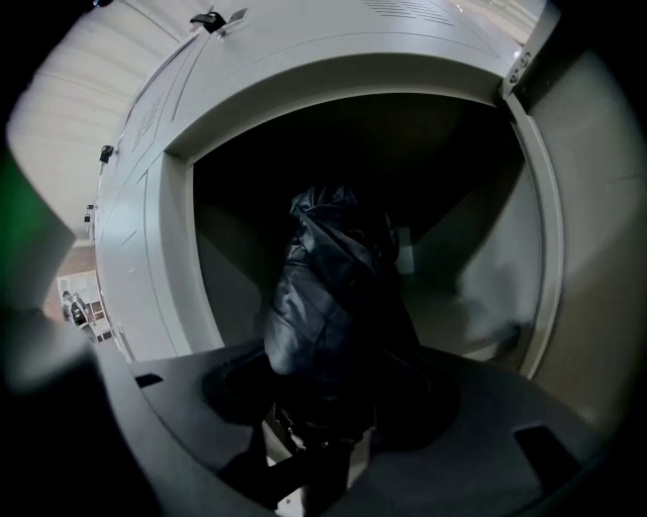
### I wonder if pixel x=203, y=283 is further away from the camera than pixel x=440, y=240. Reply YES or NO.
NO

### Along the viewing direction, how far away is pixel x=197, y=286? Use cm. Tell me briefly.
Close to 9.4 centimetres.

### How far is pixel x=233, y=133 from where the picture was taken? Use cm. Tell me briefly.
Roughly 7.9 centimetres.

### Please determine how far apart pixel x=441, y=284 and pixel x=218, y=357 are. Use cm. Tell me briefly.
Roughly 37.2 centimetres in a straight line.

